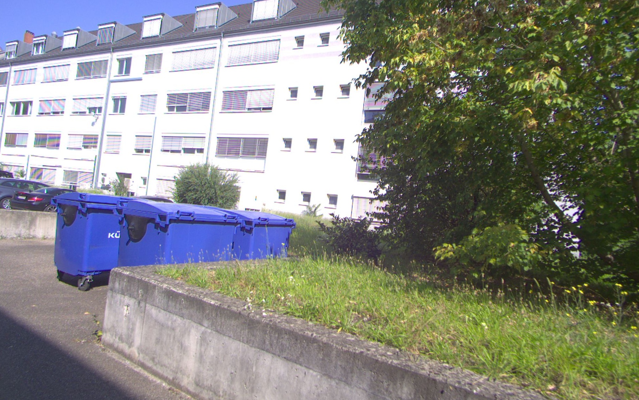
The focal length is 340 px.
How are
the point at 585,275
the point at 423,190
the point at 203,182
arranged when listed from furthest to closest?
the point at 203,182, the point at 423,190, the point at 585,275

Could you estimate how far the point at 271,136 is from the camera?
21.5 m

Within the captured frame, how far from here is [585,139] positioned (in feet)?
12.2

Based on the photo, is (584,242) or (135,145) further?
(135,145)

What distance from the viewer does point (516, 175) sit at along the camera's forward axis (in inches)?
196

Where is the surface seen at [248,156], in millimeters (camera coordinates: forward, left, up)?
(22166, 4562, 2663)

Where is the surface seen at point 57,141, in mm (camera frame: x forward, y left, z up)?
(31128, 23880, 5067)

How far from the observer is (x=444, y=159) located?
4100 mm

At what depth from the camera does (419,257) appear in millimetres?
8234

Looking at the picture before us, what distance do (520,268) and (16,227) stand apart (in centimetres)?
1034

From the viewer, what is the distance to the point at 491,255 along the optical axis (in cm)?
364

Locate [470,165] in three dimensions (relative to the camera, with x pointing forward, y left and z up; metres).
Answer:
(6.00, -2.63, 0.57)

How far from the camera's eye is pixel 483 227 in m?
4.86

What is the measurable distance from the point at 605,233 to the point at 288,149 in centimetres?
1846

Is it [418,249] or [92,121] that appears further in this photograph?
[92,121]

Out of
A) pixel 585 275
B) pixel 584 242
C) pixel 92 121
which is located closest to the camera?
pixel 585 275

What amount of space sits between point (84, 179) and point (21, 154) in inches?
411

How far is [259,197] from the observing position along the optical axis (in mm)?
14933

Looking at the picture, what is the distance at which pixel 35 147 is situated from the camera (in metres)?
32.3

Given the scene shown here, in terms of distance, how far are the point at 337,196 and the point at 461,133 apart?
1563 cm

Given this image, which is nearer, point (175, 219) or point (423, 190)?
point (175, 219)

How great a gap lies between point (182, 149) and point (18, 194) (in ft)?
37.8

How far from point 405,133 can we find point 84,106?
111ft
